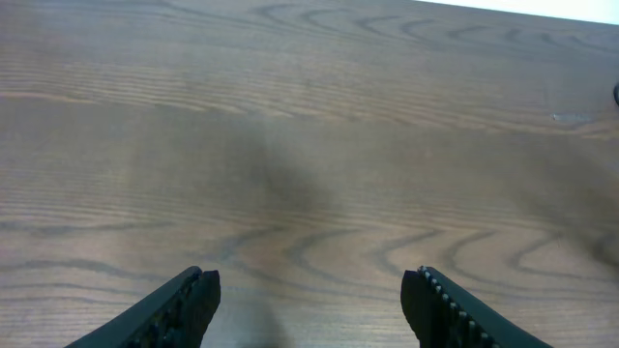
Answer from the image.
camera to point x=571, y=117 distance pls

In this image, the depth of point x=571, y=117 is roughly 58.1 centimeters.

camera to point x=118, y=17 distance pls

In this image, the depth of point x=118, y=17 is roughly 55.2 centimeters.

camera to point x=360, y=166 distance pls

In this image, the depth of point x=360, y=166 is roughly 47.2 centimeters.

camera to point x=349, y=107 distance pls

In this image, the depth of point x=349, y=107 is roughly 52.3 centimeters.

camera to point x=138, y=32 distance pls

In this image, the depth of point x=138, y=32 is roughly 54.1 centimeters.

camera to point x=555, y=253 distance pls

In this image, the depth of point x=555, y=253 is roughly 44.7 centimeters.

